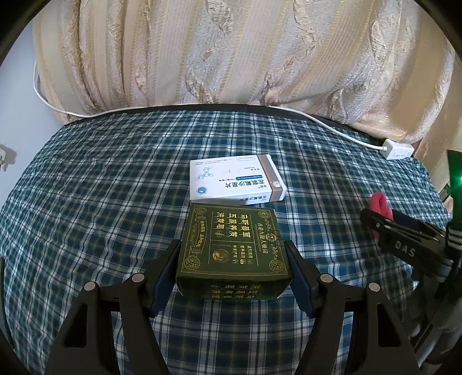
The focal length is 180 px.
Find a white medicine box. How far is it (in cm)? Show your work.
Location: (251, 178)
Opposite edges: (190, 183), (281, 177)
Size in the image = sqrt((281 - 190)**2 + (183 - 177)**2) = 91 px
True size ~ 10.0 cm
Depth = focal length * true size / size in the image = 180 * 10.0 / 91 = 19.8 cm
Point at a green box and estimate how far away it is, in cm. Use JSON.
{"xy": [233, 257], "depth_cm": 9.7}
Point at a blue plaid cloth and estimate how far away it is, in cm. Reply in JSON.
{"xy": [100, 202], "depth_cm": 18.2}
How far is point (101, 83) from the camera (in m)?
0.283
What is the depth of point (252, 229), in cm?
11.5
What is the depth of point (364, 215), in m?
0.165
